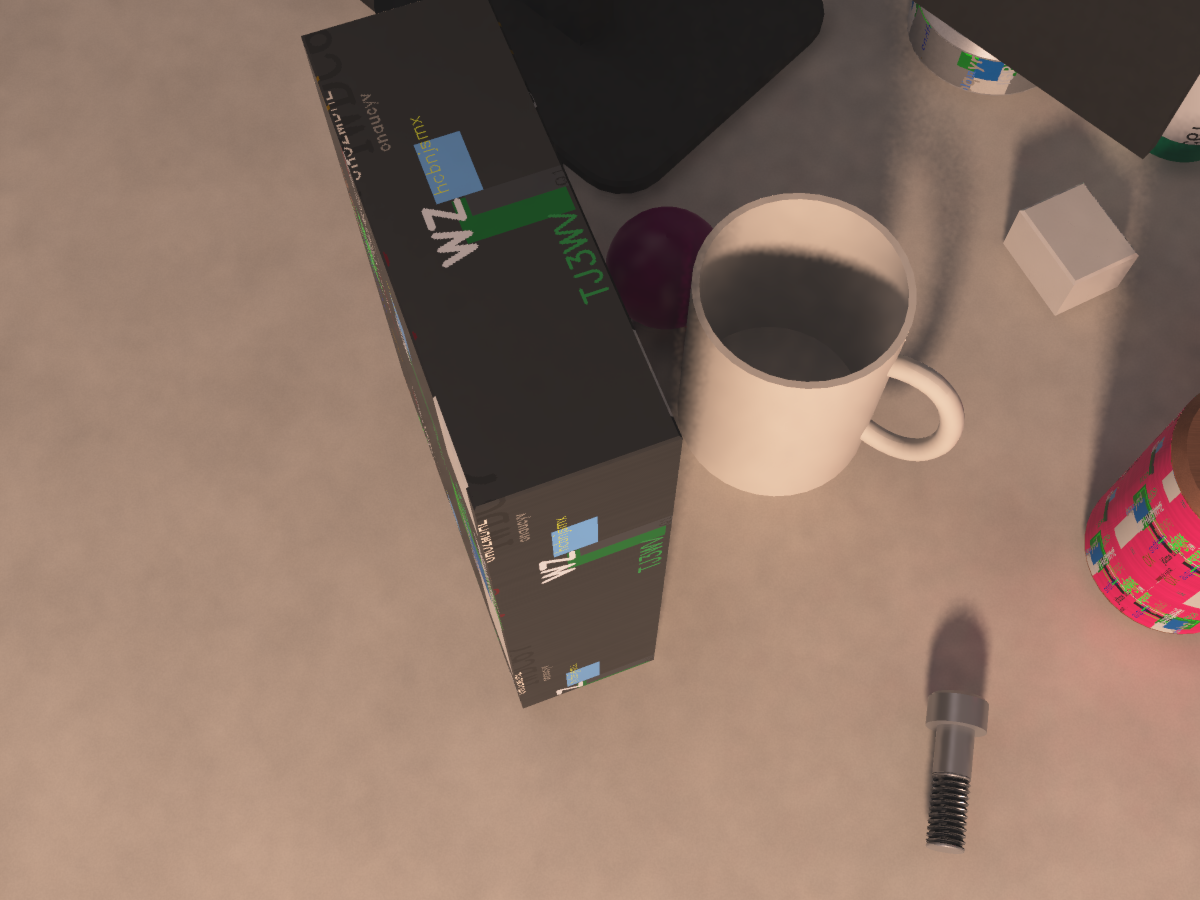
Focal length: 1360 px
Is the mug at (804,324) further away from the camera than the box at (507,337)? Format: JSON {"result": true}
The bolt at (952,764) — depth? Measure in m. Format: JSON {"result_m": 0.553}
Has the point at (1180,566) got more than 0.2m of space between it and the camera? Format: JSON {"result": true}
Along the viewing direction, how far away is the ball at (657,264)? Measure in m. Format: JSON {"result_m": 0.607}
which is deeper the point at (656,25) or the point at (944,802)
Format: JSON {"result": "point at (656,25)"}
